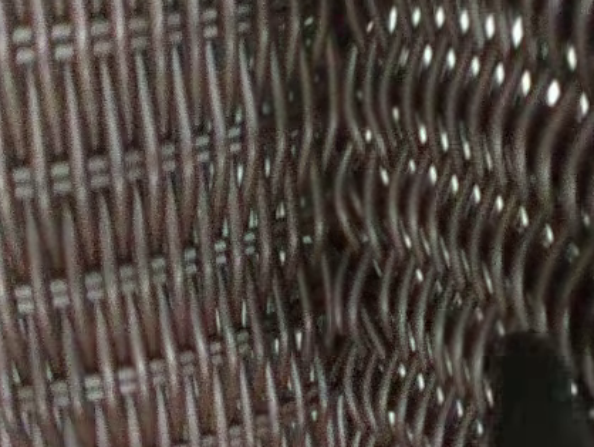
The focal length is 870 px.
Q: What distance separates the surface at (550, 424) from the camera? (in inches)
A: 3.9 inches
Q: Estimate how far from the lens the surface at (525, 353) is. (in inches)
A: 4.7 inches
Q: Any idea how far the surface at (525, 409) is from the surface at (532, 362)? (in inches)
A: 0.6 inches
